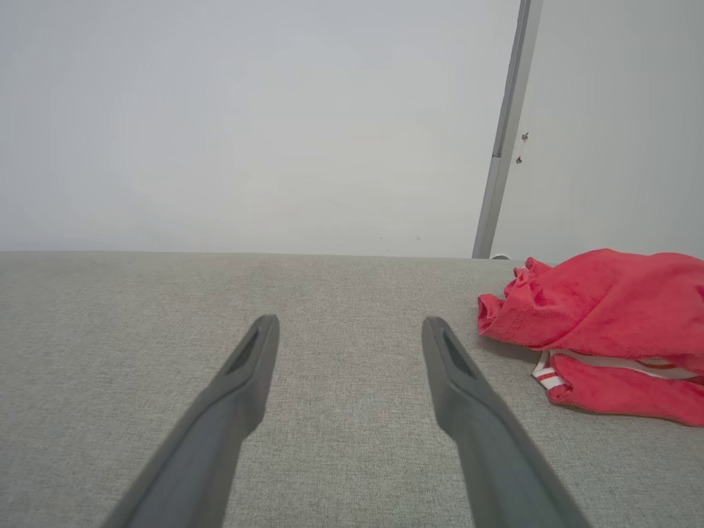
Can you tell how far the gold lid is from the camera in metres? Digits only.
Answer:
Can't see any gold lid
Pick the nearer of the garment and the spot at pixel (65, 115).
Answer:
garment
